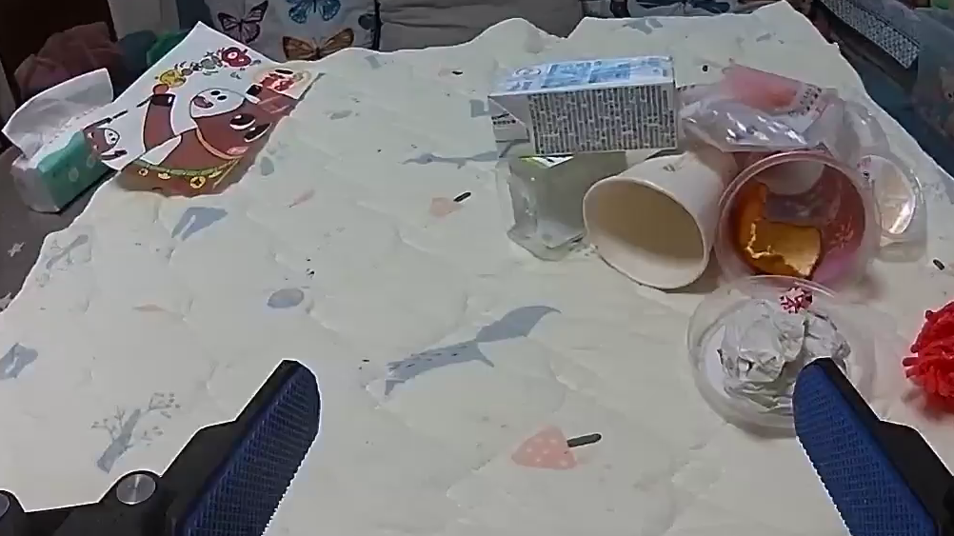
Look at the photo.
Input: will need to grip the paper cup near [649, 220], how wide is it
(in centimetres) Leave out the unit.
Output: 7.3
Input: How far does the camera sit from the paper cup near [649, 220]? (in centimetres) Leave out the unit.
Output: 31.6
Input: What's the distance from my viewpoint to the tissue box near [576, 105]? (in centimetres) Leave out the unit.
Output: 32.2
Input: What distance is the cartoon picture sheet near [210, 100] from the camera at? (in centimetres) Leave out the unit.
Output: 53.8
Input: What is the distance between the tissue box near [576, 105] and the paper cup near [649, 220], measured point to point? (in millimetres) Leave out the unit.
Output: 75
